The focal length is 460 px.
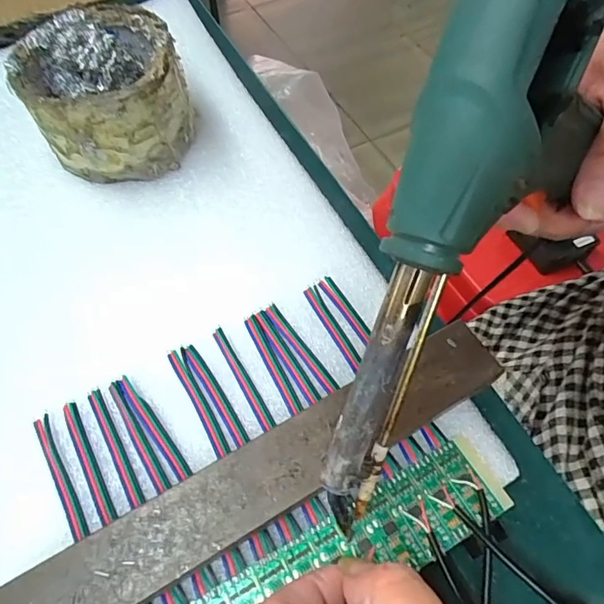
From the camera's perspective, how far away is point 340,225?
0.254m

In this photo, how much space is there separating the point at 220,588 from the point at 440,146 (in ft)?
0.574

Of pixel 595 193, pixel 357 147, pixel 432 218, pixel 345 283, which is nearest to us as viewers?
pixel 432 218

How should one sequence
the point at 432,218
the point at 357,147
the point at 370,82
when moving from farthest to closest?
the point at 370,82 > the point at 357,147 > the point at 432,218

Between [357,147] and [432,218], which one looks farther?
[357,147]

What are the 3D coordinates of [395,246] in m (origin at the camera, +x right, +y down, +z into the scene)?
(0.029, -0.017, 0.142)

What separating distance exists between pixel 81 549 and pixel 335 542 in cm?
9.4

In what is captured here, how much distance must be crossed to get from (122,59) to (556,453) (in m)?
0.310

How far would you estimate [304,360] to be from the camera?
220 millimetres

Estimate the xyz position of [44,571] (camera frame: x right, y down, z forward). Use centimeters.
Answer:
(-9.1, 9.6, 16.5)

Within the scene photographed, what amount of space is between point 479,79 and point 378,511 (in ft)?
0.522

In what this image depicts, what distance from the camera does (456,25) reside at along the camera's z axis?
134mm

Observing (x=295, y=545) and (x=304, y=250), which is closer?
(x=295, y=545)

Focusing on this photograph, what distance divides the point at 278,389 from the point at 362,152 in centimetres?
121.3

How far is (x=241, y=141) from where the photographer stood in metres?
0.289

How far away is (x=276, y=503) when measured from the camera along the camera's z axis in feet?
0.574

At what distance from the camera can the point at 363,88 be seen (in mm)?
1509

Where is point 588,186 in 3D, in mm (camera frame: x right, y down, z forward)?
(109, -44, 175)

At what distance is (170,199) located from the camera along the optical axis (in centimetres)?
26.8

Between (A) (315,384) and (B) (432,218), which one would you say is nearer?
(B) (432,218)

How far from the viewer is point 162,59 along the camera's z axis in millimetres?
236

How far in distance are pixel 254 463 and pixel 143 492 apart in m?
0.051

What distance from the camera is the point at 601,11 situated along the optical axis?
12.7 centimetres
